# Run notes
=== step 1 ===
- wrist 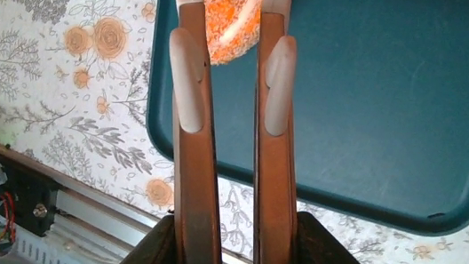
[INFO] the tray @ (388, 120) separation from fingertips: 19.5 centimeters
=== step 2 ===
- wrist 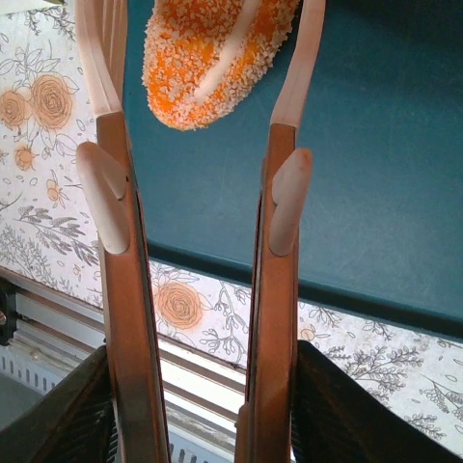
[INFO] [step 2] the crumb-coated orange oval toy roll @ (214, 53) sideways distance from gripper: right: 0.6 centimeters
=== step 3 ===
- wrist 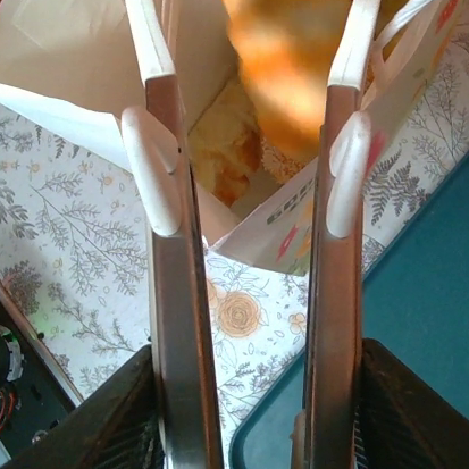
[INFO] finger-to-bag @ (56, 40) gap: 14.9 centimeters
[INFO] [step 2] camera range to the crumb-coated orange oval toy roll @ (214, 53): 16.8 centimeters
